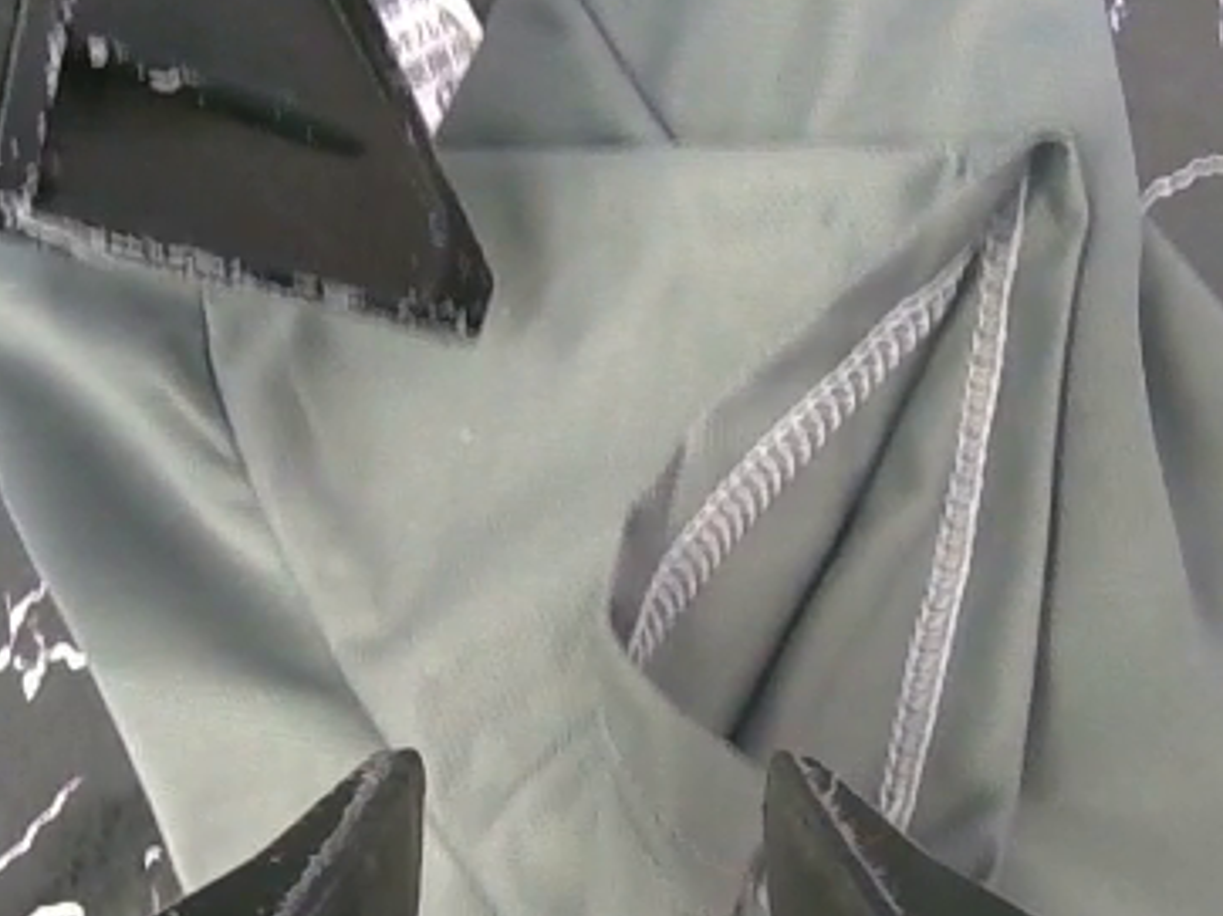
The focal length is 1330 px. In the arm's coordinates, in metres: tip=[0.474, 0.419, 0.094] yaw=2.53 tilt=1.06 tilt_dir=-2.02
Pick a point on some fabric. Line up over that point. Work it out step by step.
Fabric: at (849, 444)
Where the gripper would land: (681, 791)
Gap right in the image ≈ 0.025 m
Gap up in the image ≈ 0.055 m
Image right, in the arm's axes = (cos(yaw), sin(yaw)) = (cos(2.53), sin(2.53)) = (-0.819, 0.574)
Image up, in the arm's axes = (-sin(yaw), cos(yaw)) = (-0.574, -0.819)
Move = gap right · image right + gap up · image up = 0.025 · (-0.819, 0.574) + 0.055 · (-0.574, -0.819) = (-0.052, -0.031) m
Goal = tip + move = (0.474, 0.419) + (-0.052, -0.031) = (0.422, 0.388) m
Length of the move = √((-0.052)² + (-0.031)²) = 0.061 m
Lined up before the move (within 0.02 m)? 0.061 ≥ 0.02, so no
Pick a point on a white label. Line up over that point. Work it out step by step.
White label: at (430, 18)
Where the gripper would land: (681, 791)
Gap right in the image ≈ -0.052 m
Gap up in the image ≈ 0.149 m
Image right, in the arm's axes = (cos(yaw), sin(yaw)) = (cos(2.53), sin(2.53)) = (-0.819, 0.574)
Image up, in the arm's axes = (-sin(yaw), cos(yaw)) = (-0.574, -0.819)
Move = gap right · image right + gap up · image up = -0.052 · (-0.819, 0.574) + 0.149 · (-0.574, -0.819) = (-0.043, -0.152) m
Goal = tip + move = (0.474, 0.419) + (-0.043, -0.152) = (0.431, 0.267) m
Length of the move = √((-0.043)² + (-0.152)²) = 0.158 m
Lined up before the move (within 0.02 m)? 0.158 ≥ 0.02, so no
